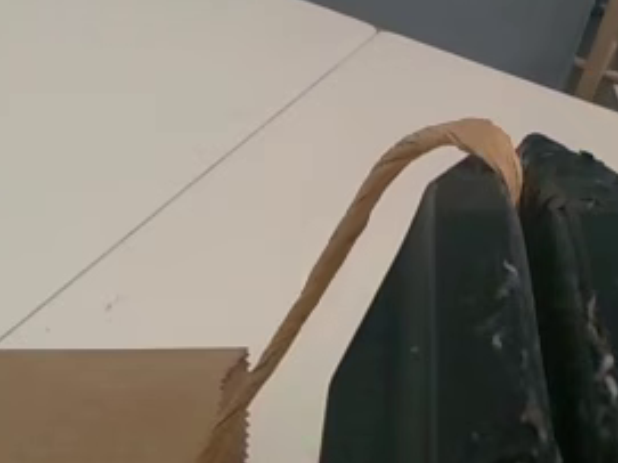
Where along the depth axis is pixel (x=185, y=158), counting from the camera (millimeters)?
about 502 mm
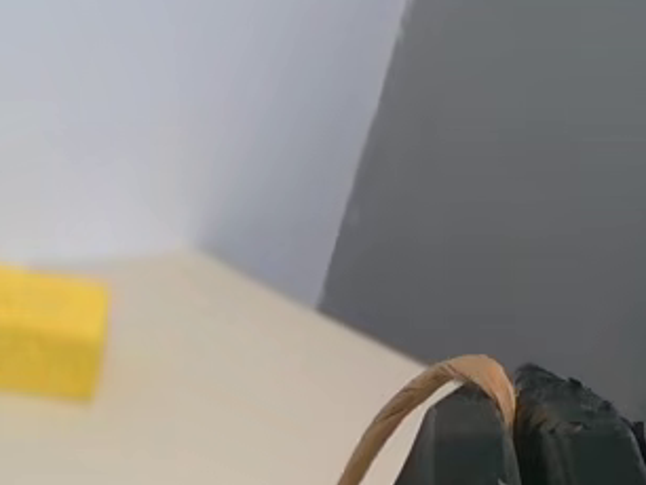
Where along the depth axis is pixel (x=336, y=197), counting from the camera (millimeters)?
about 1033 mm
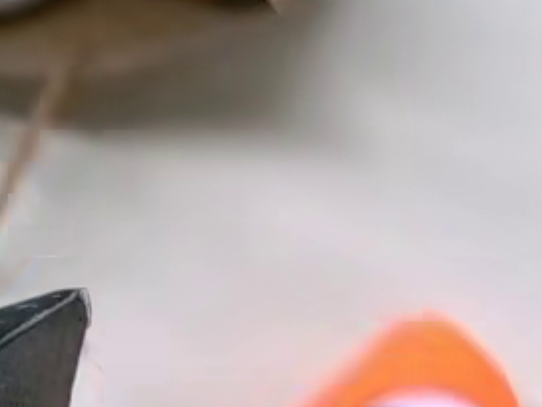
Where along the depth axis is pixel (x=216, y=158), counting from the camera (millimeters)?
about 243 mm
